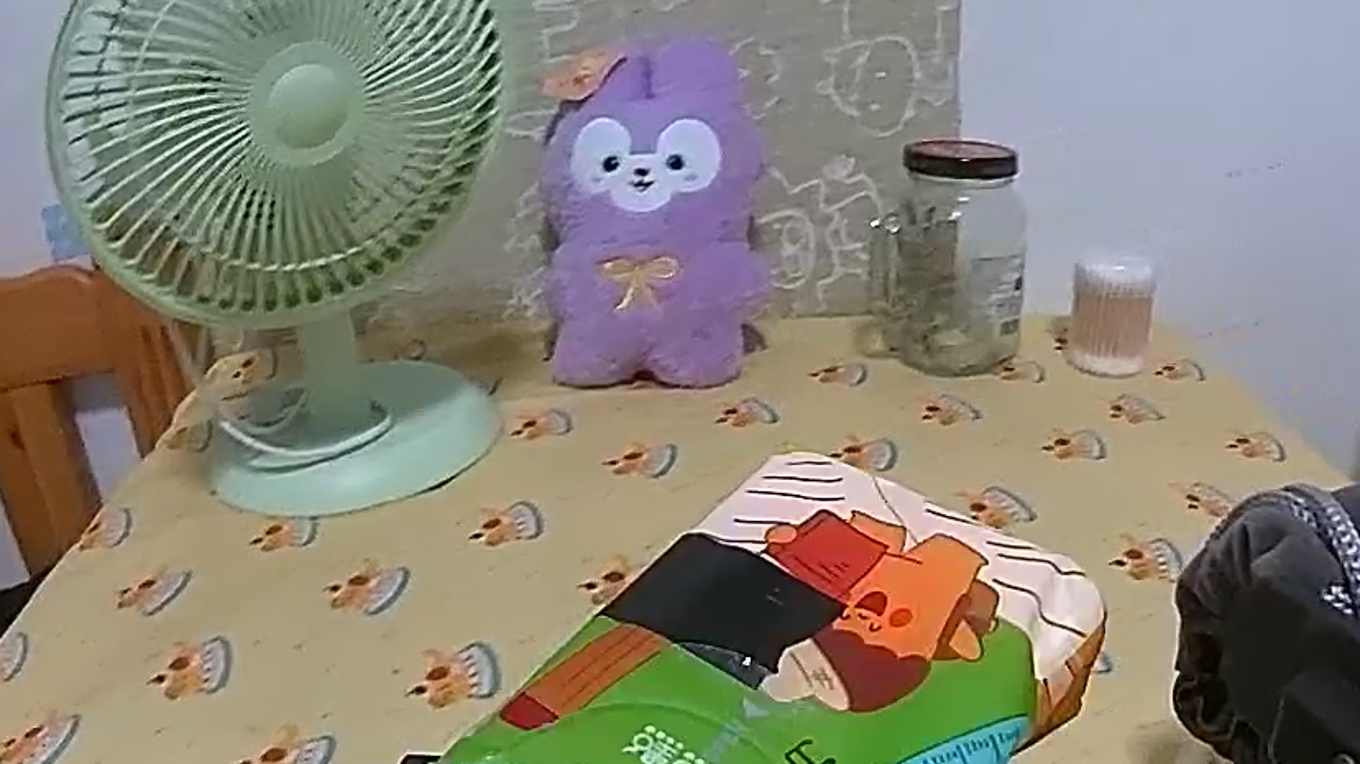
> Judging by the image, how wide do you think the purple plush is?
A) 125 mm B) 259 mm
A
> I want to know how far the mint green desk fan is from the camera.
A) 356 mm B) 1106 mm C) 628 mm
A
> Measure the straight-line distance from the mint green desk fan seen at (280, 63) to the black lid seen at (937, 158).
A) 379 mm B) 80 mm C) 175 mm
A
